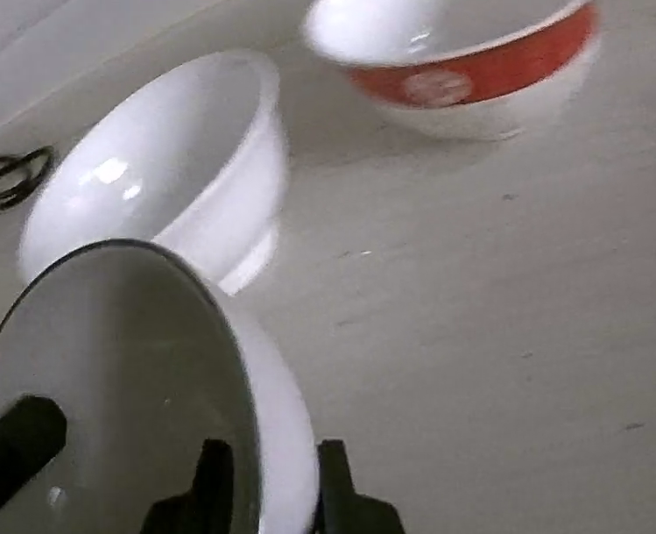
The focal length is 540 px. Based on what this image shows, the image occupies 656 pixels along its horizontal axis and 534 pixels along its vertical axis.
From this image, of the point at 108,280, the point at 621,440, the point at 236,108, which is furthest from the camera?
the point at 236,108

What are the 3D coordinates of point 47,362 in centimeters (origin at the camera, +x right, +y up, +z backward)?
(-8.0, -2.6, -13.8)

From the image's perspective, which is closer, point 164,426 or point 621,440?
point 621,440

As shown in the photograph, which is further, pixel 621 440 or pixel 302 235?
pixel 302 235

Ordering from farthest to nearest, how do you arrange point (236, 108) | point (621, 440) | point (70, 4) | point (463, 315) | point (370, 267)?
point (70, 4)
point (236, 108)
point (370, 267)
point (463, 315)
point (621, 440)

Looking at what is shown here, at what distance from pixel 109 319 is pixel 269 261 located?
7.5cm

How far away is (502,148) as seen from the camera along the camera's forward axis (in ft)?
0.603

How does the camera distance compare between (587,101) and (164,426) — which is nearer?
(164,426)

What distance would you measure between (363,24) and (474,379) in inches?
5.55

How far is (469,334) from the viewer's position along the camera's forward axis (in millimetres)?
148

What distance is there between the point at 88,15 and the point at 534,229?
32.8 centimetres

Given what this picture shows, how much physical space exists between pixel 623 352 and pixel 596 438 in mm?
24

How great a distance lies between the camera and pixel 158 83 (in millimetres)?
220

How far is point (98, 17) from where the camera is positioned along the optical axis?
0.328 m

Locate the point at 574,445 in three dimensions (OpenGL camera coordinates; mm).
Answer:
(60, -41, -116)

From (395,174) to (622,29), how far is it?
127 mm

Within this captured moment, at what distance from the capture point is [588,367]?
0.126 metres

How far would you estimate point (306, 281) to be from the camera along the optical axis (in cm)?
18.6

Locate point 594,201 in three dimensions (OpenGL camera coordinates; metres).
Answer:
(0.083, 0.022, -0.154)

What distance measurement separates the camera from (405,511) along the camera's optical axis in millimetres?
124

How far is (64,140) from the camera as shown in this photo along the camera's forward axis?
1.318 ft

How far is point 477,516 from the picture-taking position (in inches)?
4.55

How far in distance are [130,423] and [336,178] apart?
0.122 meters
